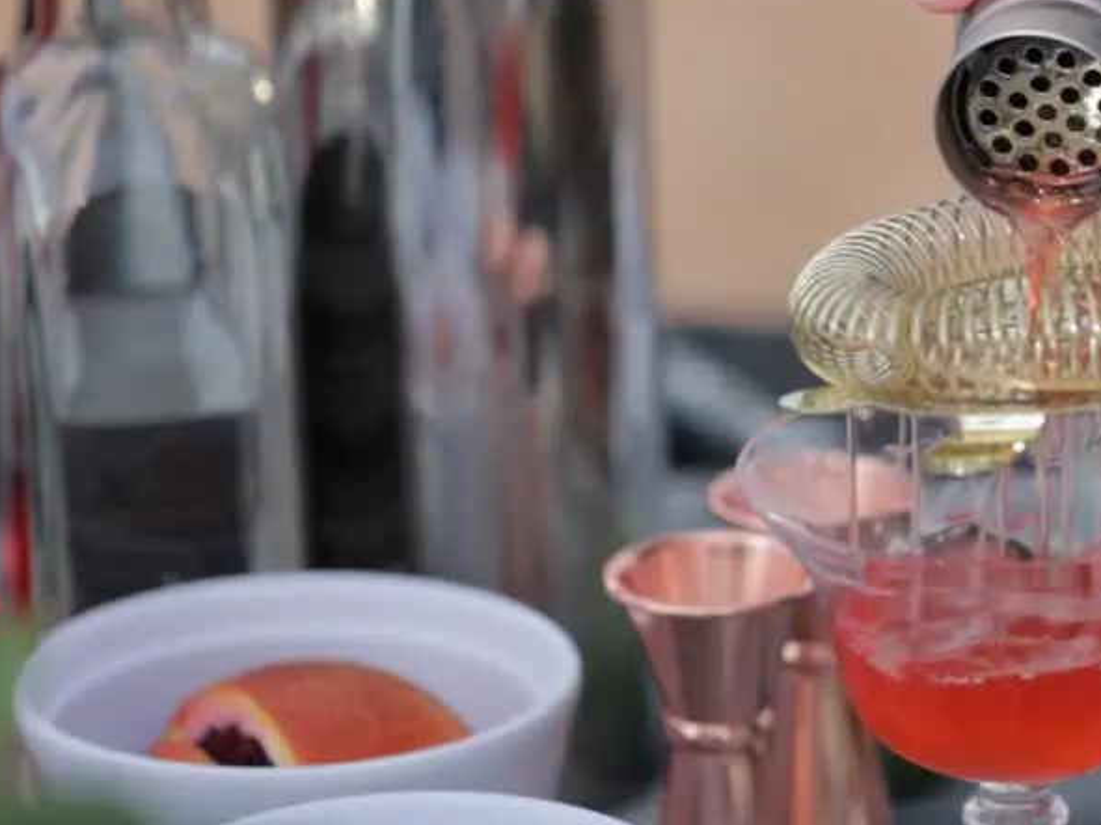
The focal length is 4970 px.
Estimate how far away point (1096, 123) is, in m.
0.819
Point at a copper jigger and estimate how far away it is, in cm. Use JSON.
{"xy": [729, 783], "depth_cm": 88.3}
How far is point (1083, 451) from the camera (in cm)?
84.7
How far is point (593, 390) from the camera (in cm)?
97.7
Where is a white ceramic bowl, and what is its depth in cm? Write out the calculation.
Position in the image: (280, 624)
Opposite edges: (17, 701), (580, 678)
Size in the image = √((580 - 17)² + (701 - 678)²) = 563 px
Real size ≈ 10.0 cm
Depth = focal length · real size / size in the image = 4970 · 10.0 / 563 = 88.3 cm
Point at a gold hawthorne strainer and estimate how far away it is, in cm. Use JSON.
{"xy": [1051, 341], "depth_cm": 81.4}
